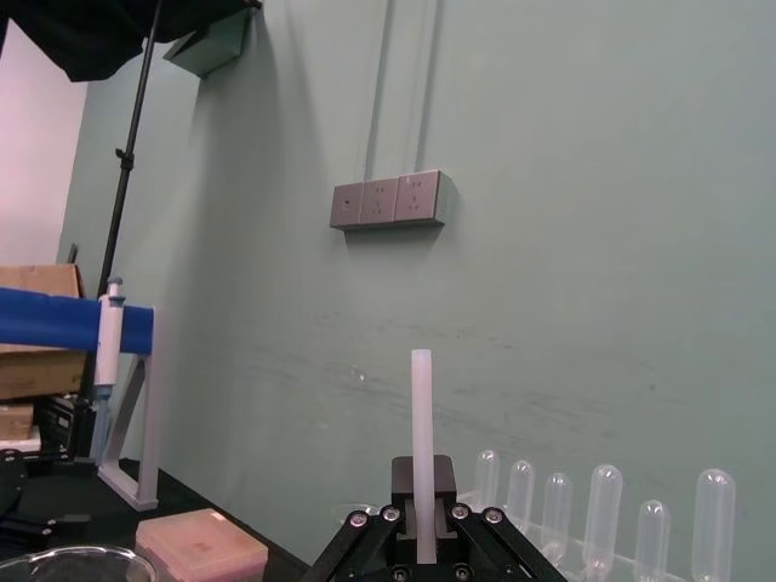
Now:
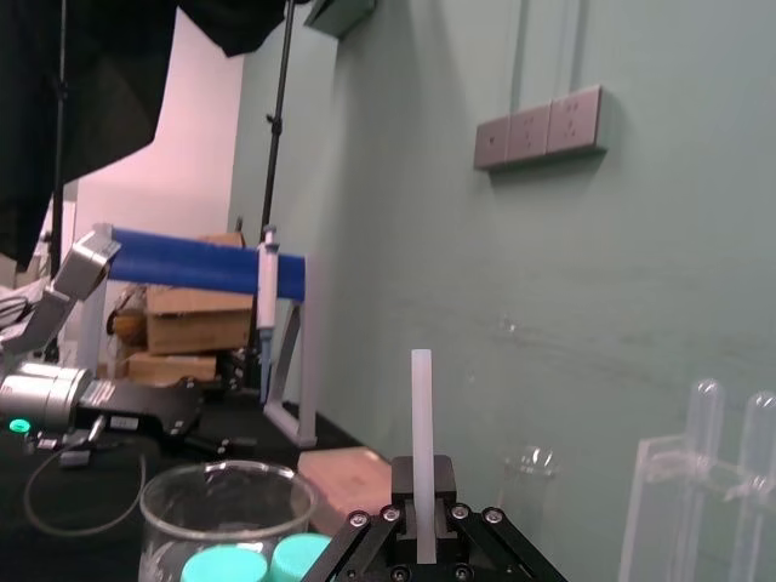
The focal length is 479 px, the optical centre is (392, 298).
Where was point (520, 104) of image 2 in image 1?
[373, 174]
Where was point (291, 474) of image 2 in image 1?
[131, 555]
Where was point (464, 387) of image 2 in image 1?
[316, 435]
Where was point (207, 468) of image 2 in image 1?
[33, 559]
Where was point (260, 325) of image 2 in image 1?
[98, 382]
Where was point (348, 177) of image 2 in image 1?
[205, 218]
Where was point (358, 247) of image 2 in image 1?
[212, 291]
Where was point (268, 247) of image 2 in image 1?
[112, 300]
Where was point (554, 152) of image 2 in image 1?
[401, 221]
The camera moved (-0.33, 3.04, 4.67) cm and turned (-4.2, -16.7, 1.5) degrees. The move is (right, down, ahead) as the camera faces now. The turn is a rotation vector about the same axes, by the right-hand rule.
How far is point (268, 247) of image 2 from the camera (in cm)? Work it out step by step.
Match in image 1: (112, 300)
Lens distortion: small
Without the rotation = (112, 300) rotated by (4.2, 16.7, -1.5) degrees = (275, 271)
Disparity in y = 271 − 247 = 24 px
Pixels from centre = 271 − 298 = -27 px
Depth = (focal length × move down − pixels from centre × move ahead) ÷ disparity = (479 × 3.04 − (-27) × 4.67) ÷ 24 = (1456.16 − (-126.09)) ÷ 24 = 1582.25 ÷ 24 = 65.9 cm
